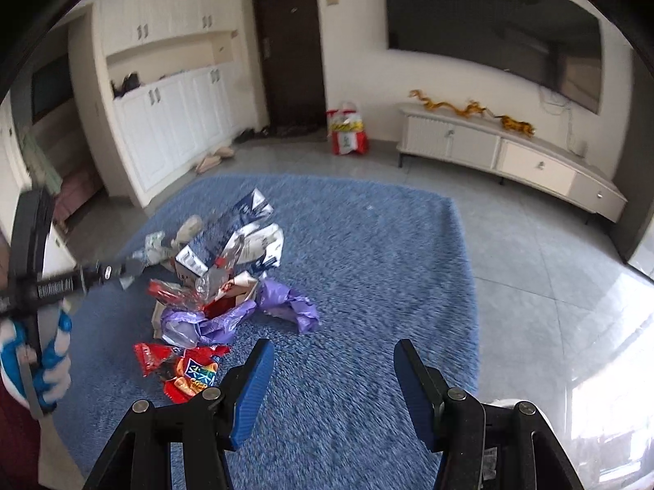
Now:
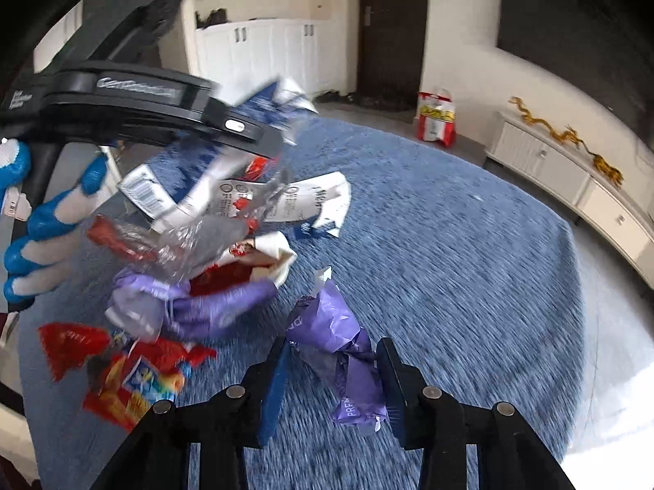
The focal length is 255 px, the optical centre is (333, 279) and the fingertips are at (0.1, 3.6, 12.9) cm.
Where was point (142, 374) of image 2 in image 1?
[193, 367]
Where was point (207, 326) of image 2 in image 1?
[223, 332]
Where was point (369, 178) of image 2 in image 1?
[291, 219]
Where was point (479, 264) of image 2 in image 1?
[373, 253]
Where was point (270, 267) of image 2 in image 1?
[245, 293]
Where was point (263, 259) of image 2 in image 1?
[240, 289]
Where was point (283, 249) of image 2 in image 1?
[250, 280]
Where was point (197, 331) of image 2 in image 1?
[217, 337]
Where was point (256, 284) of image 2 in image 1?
[241, 303]
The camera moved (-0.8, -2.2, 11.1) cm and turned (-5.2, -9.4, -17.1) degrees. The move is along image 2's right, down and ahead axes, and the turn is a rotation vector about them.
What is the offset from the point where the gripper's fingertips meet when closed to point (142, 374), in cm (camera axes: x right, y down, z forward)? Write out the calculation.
Same point in image 1: (193, 367)
Lens distortion: too large to triangulate
Depth ≈ 8.8 cm
Right of the camera ≈ -8.9 cm
Down from the camera ≈ 4.5 cm
Offset = (right, down, depth) - fingertips = (-8.9, 4.5, 8.8) - (0.1, 3.6, 12.9) = (-9.0, 0.9, -4.1) cm
If I closed now, would that point be between the fingertips? no
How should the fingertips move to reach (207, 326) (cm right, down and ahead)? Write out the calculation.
Same point in image 1: (223, 332)
Lens distortion: too large to triangulate
Depth ≈ 11.6 cm
Right of the camera ≈ -6.4 cm
Down from the camera ≈ 2.4 cm
Offset = (right, down, depth) - fingertips = (-6.4, 2.4, 11.6) - (0.1, 3.6, 12.9) = (-6.5, -1.2, -1.3) cm
If I closed now, would that point be between the fingertips? no
